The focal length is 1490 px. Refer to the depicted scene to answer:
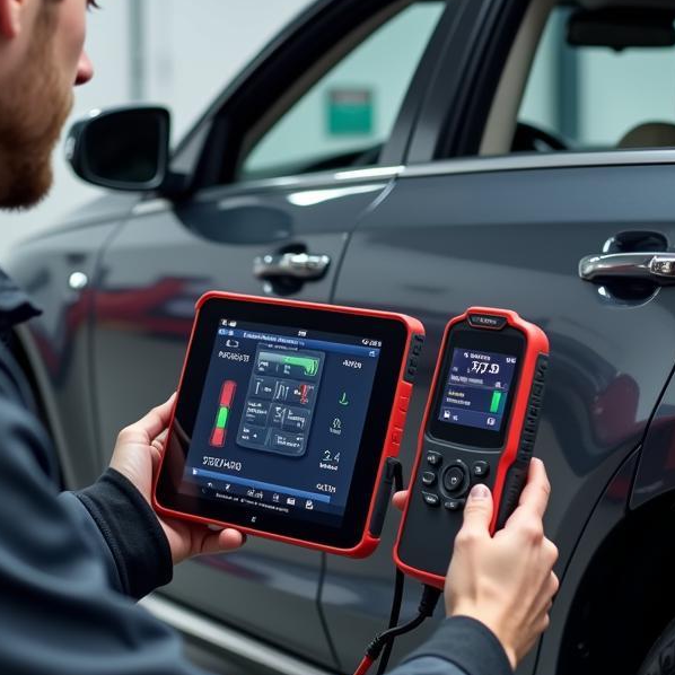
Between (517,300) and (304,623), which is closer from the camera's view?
(517,300)

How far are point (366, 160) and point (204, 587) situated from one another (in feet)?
3.01

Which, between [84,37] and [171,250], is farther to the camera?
[171,250]

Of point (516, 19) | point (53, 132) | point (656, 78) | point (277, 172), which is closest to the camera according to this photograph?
point (53, 132)

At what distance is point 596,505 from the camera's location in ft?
5.41

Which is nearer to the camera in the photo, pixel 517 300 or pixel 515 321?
pixel 515 321

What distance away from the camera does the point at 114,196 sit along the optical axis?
122 inches

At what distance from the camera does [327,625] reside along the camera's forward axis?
7.17 ft

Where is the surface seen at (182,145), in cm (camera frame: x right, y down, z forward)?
(-30, -37, 288)

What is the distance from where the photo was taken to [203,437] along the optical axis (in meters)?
1.51

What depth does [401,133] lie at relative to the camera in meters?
2.29

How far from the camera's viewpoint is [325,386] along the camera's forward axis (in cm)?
147

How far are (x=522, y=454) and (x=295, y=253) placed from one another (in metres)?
1.07

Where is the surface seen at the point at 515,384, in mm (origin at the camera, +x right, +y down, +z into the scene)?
(162, 43, 1349)

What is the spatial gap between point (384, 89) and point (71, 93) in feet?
29.6

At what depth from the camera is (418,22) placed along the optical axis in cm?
1042

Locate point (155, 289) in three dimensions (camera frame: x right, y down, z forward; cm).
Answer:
(-32, -9, 266)

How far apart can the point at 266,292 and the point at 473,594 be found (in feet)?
4.39

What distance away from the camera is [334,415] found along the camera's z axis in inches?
56.9

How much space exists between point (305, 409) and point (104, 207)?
1725 millimetres

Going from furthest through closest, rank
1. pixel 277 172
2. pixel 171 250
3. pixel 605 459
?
pixel 277 172 > pixel 171 250 > pixel 605 459

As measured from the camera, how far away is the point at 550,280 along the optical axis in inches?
69.0

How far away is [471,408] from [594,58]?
950cm
